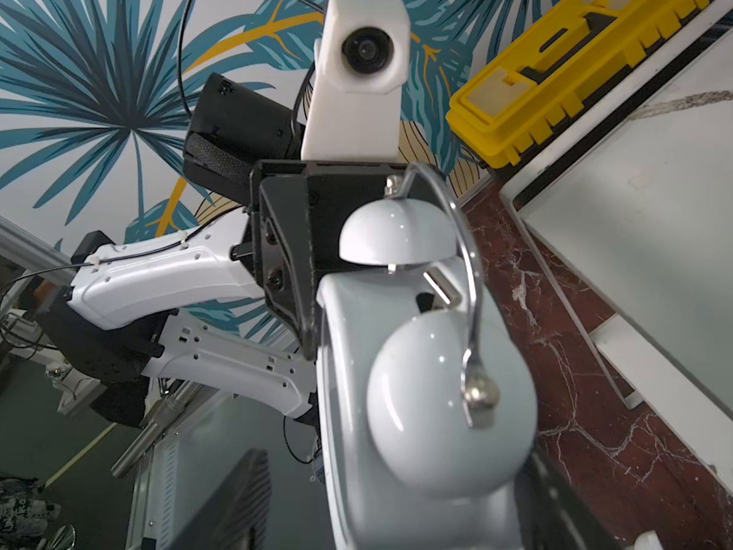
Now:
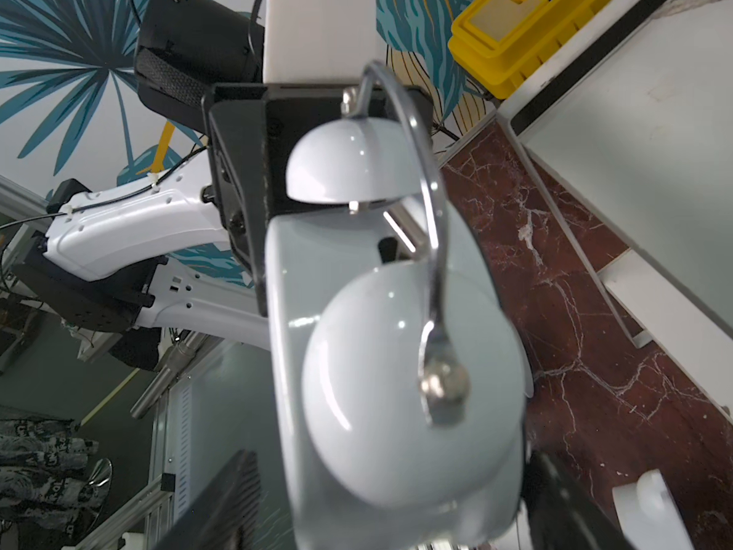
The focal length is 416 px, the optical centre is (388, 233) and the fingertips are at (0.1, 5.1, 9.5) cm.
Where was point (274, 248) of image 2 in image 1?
[333, 300]
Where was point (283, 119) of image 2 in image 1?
[320, 192]
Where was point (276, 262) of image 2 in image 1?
[337, 311]
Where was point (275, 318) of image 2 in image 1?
[339, 354]
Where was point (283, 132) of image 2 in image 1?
[320, 202]
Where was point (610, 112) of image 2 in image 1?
[597, 194]
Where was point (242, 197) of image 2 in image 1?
[290, 257]
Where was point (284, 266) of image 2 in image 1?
[343, 315]
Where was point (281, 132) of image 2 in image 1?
[317, 202]
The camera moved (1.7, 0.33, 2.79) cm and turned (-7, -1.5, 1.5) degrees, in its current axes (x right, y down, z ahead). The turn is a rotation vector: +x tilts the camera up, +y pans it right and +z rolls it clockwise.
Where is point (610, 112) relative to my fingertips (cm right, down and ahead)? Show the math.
Same point in image 1: (597, 194)
Lens distortion: small, but non-square pixels can throw off triangulation
Estimated depth ~ 20.2 cm
Right of the camera ~ 10.8 cm
Down from the camera ~ -5.5 cm
Offset = (right, down, depth) - fingertips = (10.8, -5.5, 20.2) - (0.1, 5.1, 9.5) = (10.7, -10.6, 10.7) cm
Would the fingertips close on that exact spot? no
